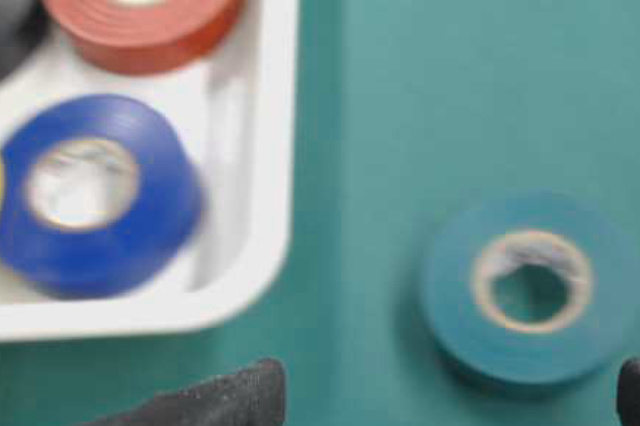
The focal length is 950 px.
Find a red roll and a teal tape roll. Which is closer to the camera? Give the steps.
Red roll: pixel (136, 37), depth ≈ 35.1 cm
Teal tape roll: pixel (547, 233), depth ≈ 31.8 cm
Comparison: 31.8 < 35.1
Closer to the camera: teal tape roll
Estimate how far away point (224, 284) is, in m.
0.290
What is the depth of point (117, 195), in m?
0.346
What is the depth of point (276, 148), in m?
0.306
